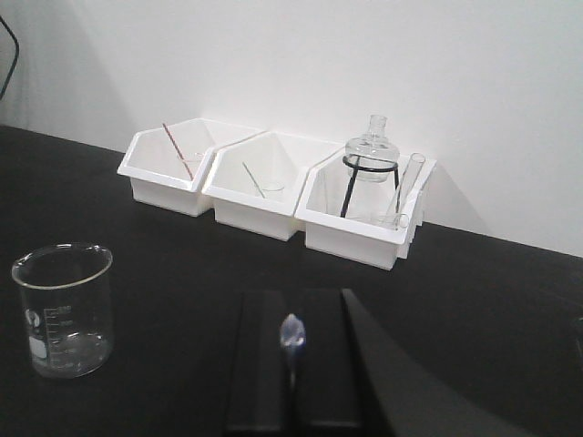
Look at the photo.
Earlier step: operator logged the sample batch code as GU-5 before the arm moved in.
Range to pixel (223, 140)? -> About 897 millimeters
Say how far pixel (527, 121) is from the round flask at (370, 146). -> About 258 millimeters
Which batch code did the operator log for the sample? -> GU-5
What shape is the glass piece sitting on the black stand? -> It has a wide, rounded body that narrows to a short neck at the top.
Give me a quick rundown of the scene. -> A black worktop runs up to a plain pale wall, with a row of white open-front bins towards the back. The bins hold thin rods and some clear glassware, and there's more glassware out on the left. Dark, blurred gripper parts show at the bottom of the frame.
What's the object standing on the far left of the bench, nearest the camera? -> A clear glass beaker
Pixel (193, 383) — depth? -> About 400 millimeters
